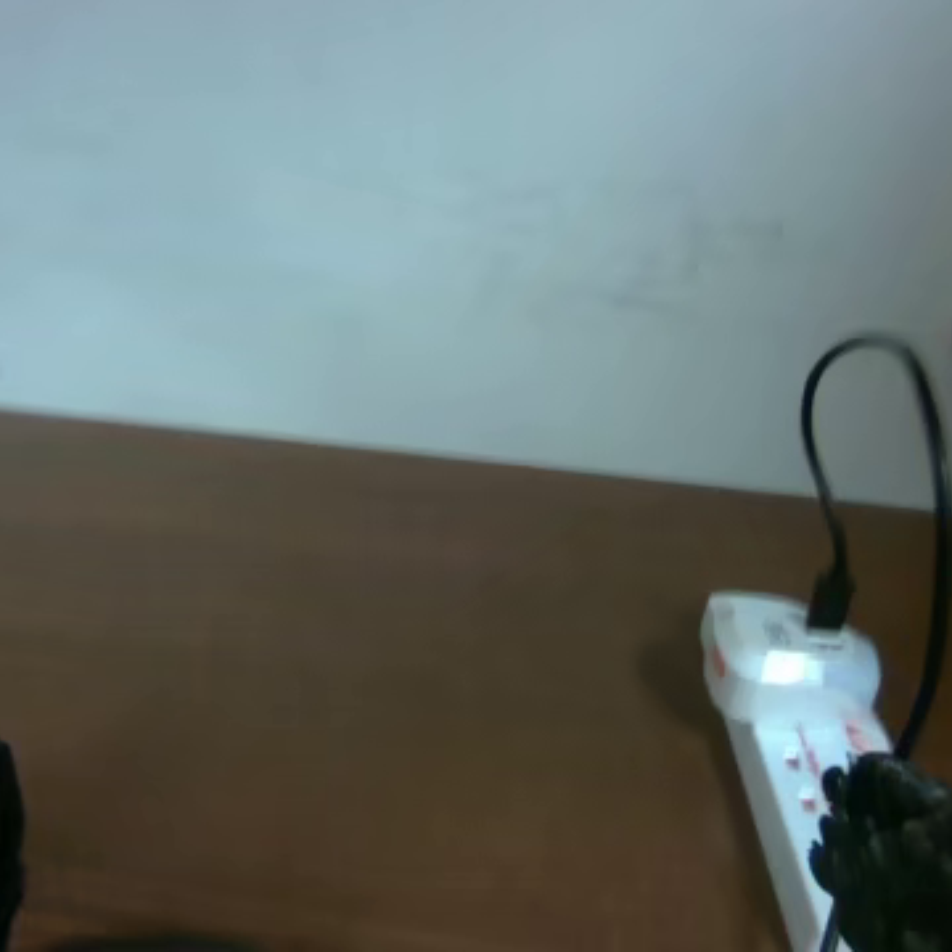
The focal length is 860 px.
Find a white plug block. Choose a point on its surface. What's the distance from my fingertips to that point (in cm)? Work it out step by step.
Where the fingertips would meet: pixel (434, 788), depth ≈ 9.5 cm
White plug block: pixel (794, 675), depth ≈ 36.7 cm
Ahead = object depth - fingertip depth = 36.7 - 9.5 = 27.2 cm
Right of the fingertips ≈ 15.4 cm
Down from the fingertips ≈ 5.2 cm
Distance = √(ahead² + right² + down²) = √(27.2² + 15.4² + 5.2²) = 31.7 cm
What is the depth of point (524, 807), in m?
0.356
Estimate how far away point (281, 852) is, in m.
0.326
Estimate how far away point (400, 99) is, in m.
0.546
